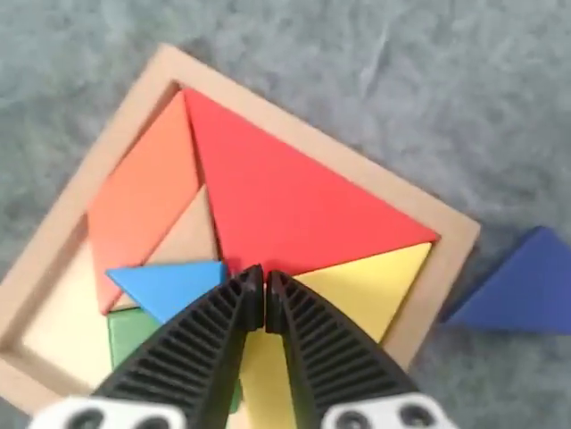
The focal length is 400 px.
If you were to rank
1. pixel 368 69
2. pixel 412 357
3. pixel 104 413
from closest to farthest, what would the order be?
pixel 104 413, pixel 412 357, pixel 368 69

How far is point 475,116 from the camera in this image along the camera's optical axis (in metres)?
0.144

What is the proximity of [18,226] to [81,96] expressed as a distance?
0.162 feet

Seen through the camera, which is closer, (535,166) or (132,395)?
(132,395)

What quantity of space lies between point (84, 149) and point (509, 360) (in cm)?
16.0

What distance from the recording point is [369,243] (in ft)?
0.422

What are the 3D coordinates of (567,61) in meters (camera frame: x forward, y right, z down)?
(0.147, 0.104, -0.054)

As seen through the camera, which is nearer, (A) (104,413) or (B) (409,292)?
(A) (104,413)

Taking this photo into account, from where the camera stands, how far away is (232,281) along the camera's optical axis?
0.113 m

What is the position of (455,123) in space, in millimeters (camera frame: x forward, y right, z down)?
(144, 62, -30)

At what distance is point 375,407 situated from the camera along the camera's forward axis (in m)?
0.073

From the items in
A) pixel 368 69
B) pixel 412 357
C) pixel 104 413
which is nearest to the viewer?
pixel 104 413

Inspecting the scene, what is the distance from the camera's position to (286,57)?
0.147 meters

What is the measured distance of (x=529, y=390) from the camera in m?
0.132

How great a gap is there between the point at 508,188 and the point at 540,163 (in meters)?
0.015

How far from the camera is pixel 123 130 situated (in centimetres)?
13.4

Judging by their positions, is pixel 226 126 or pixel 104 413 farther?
pixel 226 126

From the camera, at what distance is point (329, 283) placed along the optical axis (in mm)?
127

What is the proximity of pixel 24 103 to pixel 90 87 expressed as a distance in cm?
2.4

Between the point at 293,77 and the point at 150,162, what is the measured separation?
5.9 centimetres

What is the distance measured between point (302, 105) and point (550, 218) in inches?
3.70

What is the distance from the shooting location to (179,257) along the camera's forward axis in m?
0.127

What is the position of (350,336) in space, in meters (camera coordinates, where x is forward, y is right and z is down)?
(0.094, 0.016, 0.029)
